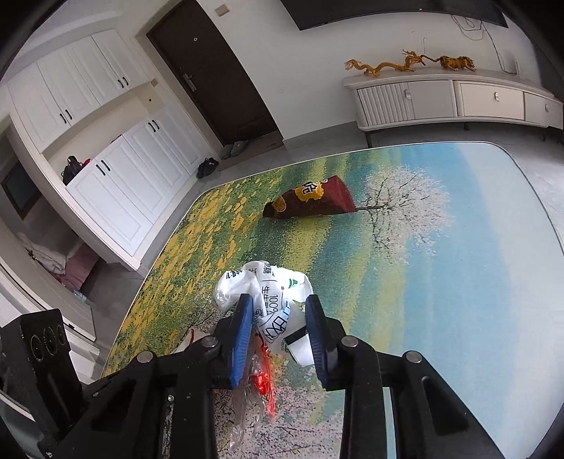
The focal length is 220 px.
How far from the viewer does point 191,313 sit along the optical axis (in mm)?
233

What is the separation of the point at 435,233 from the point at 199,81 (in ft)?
8.490

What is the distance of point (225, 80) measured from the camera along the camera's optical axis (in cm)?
169.5

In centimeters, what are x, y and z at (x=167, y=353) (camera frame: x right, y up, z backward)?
(-13.0, -12.5, -20.8)

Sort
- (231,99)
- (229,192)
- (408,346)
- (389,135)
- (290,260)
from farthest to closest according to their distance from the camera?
(231,99) > (389,135) > (229,192) > (290,260) > (408,346)

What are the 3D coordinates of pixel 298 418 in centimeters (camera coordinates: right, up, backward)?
(1.4, -12.0, -11.5)

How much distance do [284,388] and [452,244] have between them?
17.6 cm

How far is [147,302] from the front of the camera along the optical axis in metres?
0.296

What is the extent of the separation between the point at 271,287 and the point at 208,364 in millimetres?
53

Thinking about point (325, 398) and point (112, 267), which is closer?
point (325, 398)

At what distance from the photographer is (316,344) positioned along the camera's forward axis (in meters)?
0.082

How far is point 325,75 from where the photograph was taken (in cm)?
104.6

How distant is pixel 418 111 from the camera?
2.742ft

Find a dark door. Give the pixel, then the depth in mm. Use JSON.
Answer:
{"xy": [212, 71], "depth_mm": 1623}

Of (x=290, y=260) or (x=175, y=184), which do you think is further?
(x=175, y=184)

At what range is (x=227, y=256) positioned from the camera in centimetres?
26.7

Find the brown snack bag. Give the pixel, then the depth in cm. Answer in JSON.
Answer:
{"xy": [310, 201], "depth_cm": 21.8}

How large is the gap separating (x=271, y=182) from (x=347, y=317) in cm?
25.0

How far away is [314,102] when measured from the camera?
123.8cm
